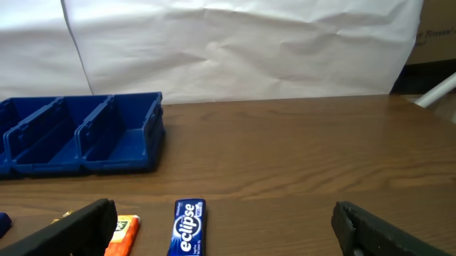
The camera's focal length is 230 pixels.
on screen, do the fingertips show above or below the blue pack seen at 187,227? Above
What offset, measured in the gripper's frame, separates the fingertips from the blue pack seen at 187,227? Left by 4.7 cm, down by 14.7 cm and forward by 10.5 cm
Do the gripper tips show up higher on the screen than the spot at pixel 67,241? Yes
